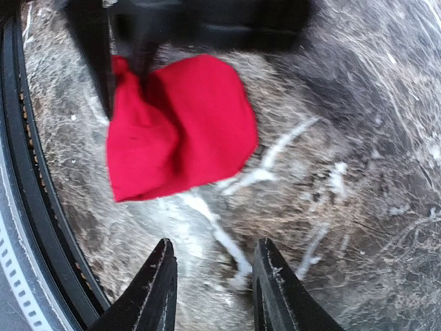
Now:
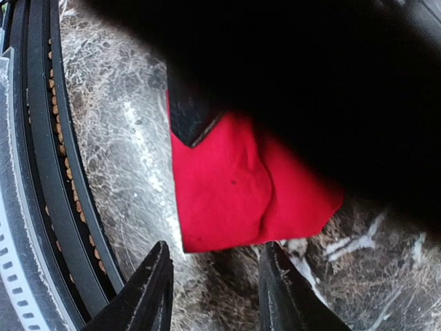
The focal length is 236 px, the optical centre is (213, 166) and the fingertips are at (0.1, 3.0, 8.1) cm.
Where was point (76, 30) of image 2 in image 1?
[34, 53]
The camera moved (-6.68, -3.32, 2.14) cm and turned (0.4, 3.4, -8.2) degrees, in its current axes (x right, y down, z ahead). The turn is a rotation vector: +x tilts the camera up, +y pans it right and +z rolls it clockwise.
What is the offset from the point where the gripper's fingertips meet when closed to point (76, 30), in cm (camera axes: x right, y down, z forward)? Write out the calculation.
In image 1: (34, 53)
Lens distortion: too large to triangulate
Depth by eye ≈ 14.5 cm
Right of the camera ≈ -11.0 cm
Down from the camera ≈ -10.8 cm
From the fingertips = (right, down, depth) - fingertips = (-11.0, -10.8, 14.5) - (0.1, 3.0, 8.1) = (-11.1, -13.8, 6.4) cm
Would the fingertips close on that exact spot? no
